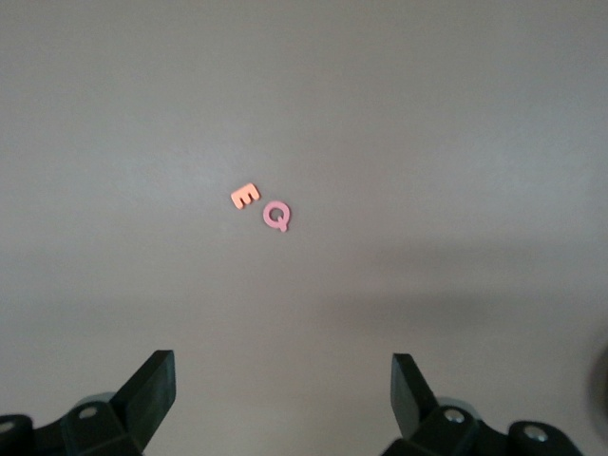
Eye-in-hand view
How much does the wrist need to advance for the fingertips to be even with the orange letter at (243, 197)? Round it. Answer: around 30cm
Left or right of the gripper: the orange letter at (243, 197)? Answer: left
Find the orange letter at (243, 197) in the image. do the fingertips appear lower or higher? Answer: lower
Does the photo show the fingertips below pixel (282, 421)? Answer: no
